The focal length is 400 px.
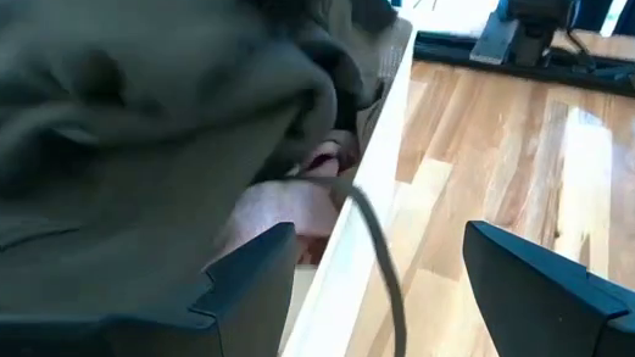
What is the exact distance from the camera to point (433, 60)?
686 millimetres

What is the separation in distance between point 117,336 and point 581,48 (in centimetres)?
76.0

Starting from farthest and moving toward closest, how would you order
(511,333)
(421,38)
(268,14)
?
(421,38)
(268,14)
(511,333)

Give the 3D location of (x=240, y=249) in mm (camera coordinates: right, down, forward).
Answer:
(-17, 16, 88)

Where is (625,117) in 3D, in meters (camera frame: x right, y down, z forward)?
(0.440, -0.087, 0.536)

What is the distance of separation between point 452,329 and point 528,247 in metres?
0.33

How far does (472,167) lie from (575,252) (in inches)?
6.15

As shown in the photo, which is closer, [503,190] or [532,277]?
[532,277]

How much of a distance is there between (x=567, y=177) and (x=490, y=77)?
0.23 m

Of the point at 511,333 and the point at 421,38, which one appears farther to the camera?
the point at 421,38

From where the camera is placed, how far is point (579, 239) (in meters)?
0.41

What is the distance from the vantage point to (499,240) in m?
0.09

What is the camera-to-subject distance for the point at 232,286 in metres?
0.07

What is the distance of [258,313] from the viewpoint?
7.7 cm

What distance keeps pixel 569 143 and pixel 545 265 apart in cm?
53.6

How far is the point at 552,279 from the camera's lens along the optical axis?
0.219 ft

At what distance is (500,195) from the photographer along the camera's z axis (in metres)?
0.47

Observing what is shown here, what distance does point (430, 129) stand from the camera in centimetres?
56.6

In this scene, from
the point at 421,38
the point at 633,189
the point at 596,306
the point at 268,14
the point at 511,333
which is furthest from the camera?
the point at 421,38

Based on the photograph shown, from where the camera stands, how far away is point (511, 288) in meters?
0.08

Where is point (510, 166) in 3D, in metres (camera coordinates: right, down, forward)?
(0.251, -0.016, 0.500)

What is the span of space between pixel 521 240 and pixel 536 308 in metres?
0.02

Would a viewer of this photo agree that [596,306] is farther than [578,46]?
No
